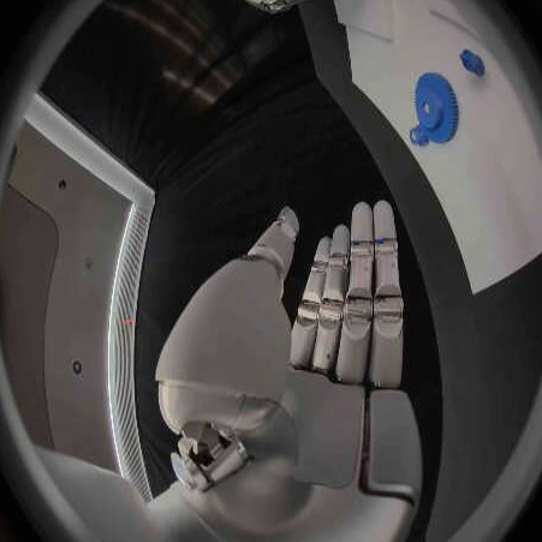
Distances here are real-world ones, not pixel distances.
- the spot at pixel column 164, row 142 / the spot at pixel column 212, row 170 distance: 58.7cm.
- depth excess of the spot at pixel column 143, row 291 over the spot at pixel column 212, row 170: 20.7cm.
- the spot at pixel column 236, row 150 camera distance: 98.7cm.
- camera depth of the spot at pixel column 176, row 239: 112.1cm.
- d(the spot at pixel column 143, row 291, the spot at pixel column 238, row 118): 145.7cm.
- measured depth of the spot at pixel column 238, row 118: 103.8cm.
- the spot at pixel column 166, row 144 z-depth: 110.7cm.
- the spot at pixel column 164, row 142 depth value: 108.1cm.
